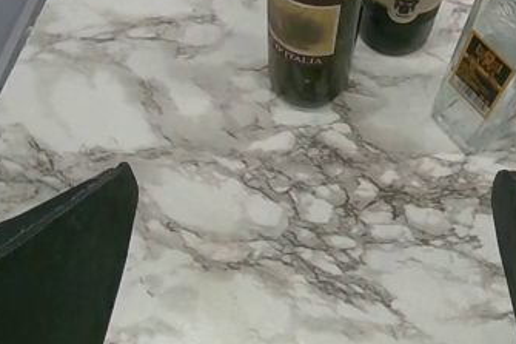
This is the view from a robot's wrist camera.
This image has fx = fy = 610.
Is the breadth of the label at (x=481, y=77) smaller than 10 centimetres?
yes

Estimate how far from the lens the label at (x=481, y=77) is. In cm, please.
about 46.0 centimetres

